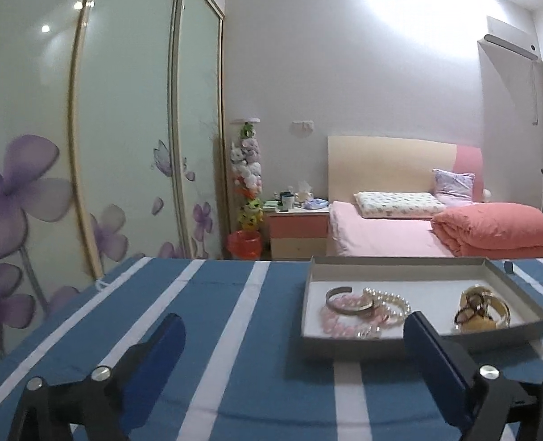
estimated depth of the grey shallow tray @ column 386, row 345 = 0.8 ft
the pink bed @ column 386, row 236 distance to camera = 4.8 ft
the nightstand @ column 296, row 232 depth value = 6.7 ft
point column 178, row 389 distance from lens = 0.7 ft
the grey shallow tray @ column 386, row 345 to the nightstand @ column 296, row 232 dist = 6.0 ft
